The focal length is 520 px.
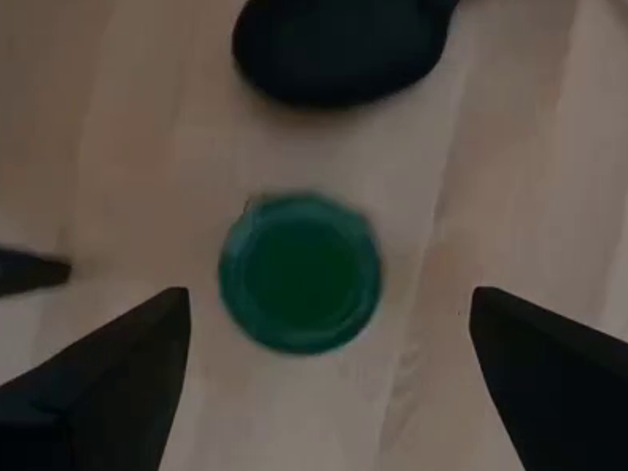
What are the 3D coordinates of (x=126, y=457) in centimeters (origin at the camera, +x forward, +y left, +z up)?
(7.5, 2.8, -3.3)

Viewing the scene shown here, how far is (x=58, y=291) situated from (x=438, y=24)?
21.5 centimetres

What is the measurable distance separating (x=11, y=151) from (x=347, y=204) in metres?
0.163

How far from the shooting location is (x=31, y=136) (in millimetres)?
238

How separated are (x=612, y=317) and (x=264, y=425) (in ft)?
0.566

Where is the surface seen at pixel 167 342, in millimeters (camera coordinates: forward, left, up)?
(91, 26, -19)

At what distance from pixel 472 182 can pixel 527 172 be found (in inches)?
1.01

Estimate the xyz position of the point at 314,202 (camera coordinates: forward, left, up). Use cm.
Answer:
(13.6, 0.0, 0.9)

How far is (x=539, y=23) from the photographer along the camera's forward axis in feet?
0.801

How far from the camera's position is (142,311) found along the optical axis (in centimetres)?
9.1

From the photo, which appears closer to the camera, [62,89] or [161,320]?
[161,320]

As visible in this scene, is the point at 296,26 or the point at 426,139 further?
the point at 426,139

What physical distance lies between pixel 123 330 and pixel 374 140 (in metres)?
0.182

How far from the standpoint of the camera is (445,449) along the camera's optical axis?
0.250 metres

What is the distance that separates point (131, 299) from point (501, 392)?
0.190m

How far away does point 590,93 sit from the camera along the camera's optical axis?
246 millimetres

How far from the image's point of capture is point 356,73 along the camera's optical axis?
215 millimetres

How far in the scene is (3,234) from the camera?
23.9 cm

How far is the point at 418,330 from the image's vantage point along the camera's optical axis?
0.247m

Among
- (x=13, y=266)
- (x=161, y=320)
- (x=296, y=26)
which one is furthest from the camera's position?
(x=13, y=266)

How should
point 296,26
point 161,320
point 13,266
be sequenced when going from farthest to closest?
point 13,266 → point 296,26 → point 161,320

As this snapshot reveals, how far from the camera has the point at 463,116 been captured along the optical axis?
24.5 centimetres

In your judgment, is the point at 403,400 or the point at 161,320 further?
the point at 403,400
